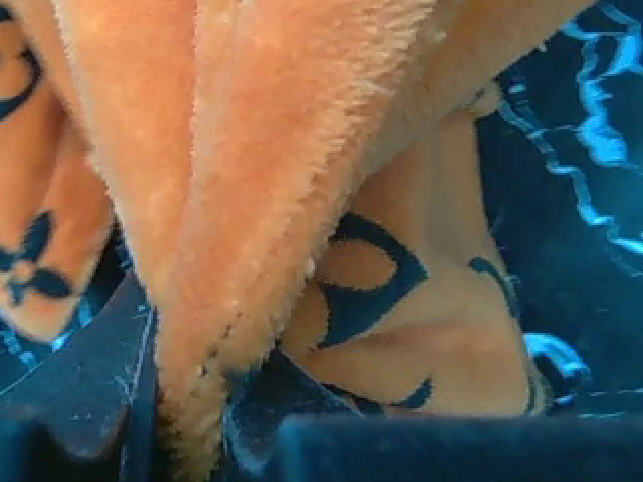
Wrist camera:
From the camera's point of view, which is nearer: the surface at (619, 147) or the surface at (181, 424)?

surface at (181, 424)

How far does the pillowcase seen at (246, 93) lie from the point of view of this shot (inches)? Leave out the unit.

3.6

distance from the pillowcase seen at (246, 93) to the surface at (593, 376) (inches)? Leave out the unit.

11.3

Between the surface at (173, 306) and the surface at (559, 41), how much farther out is the latter (inches)? Leave out the unit.

9.0

Estimate how far from the lens the surface at (67, 392) is. [inches] Leave out the unit.

3.2

How far does the camera sit from the surface at (312, 203) (inches)? Leave out the unit.

3.6

